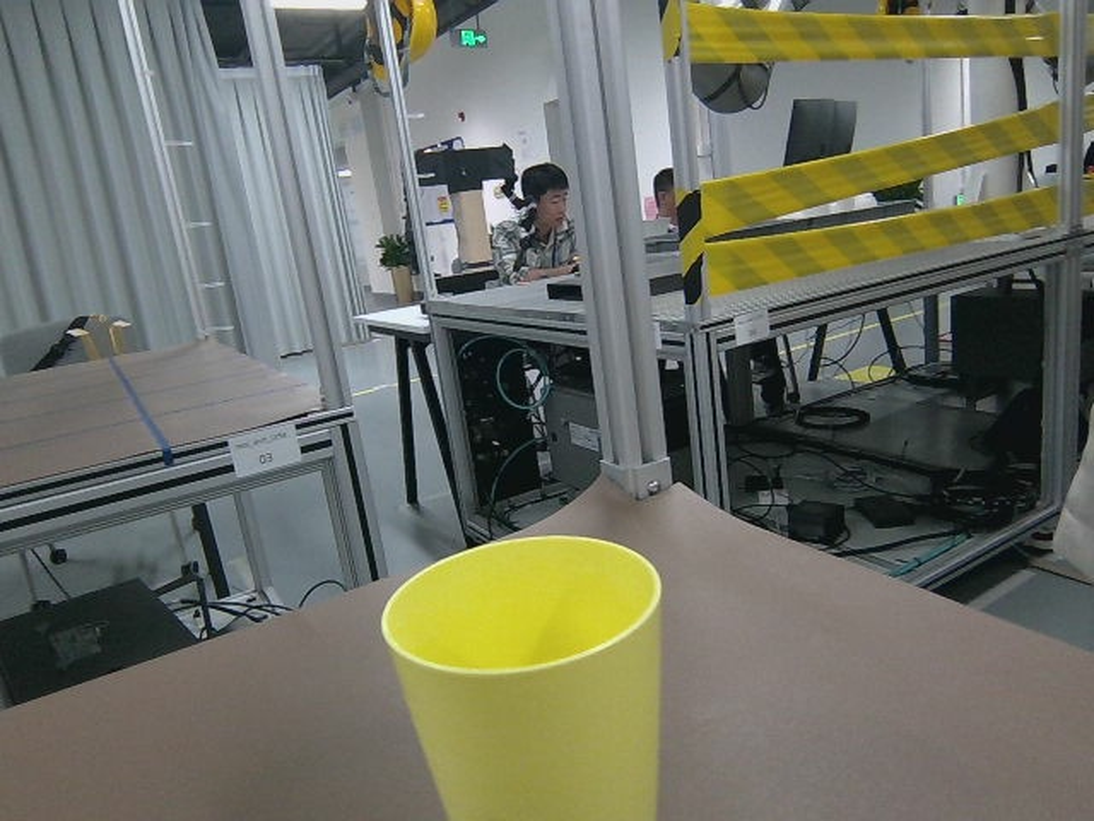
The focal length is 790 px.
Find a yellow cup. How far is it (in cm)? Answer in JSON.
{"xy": [525, 640], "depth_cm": 25.9}
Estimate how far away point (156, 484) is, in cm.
91.6
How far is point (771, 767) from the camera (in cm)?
27.1
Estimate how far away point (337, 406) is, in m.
1.020
